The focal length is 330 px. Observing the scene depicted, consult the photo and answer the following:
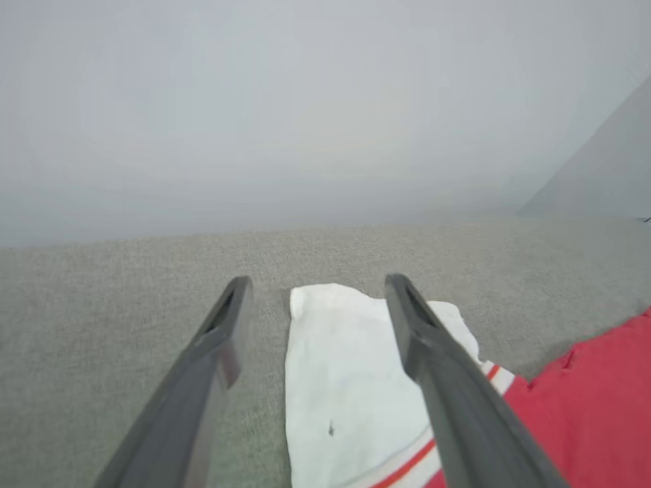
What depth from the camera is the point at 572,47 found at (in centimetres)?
35.9

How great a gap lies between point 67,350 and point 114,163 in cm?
20.2

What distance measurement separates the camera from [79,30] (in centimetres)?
23.6

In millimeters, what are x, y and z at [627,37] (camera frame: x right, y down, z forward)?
(354, -242, 370)

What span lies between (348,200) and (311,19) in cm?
22.9

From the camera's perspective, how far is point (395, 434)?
206 millimetres

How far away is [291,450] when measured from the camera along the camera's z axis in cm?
18.9

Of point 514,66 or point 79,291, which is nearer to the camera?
point 79,291

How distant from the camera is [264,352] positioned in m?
0.23

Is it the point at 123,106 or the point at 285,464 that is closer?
the point at 285,464

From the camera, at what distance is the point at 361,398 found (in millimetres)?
218

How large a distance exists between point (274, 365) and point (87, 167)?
277 millimetres

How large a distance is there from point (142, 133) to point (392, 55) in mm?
248

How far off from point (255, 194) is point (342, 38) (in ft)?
0.64

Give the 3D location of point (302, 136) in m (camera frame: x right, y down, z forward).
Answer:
(-0.024, -0.117, 0.360)

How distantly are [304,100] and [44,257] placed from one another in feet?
0.84

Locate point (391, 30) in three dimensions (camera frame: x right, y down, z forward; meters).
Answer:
(0.059, -0.190, 0.289)

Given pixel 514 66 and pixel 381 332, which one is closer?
pixel 381 332

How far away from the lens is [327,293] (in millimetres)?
273

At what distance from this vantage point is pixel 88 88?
0.27 metres

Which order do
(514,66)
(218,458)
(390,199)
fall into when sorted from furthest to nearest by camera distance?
(390,199) → (514,66) → (218,458)

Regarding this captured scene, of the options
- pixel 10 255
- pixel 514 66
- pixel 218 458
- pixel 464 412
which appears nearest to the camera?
pixel 464 412

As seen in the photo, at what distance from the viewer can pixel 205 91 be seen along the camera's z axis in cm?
29.8
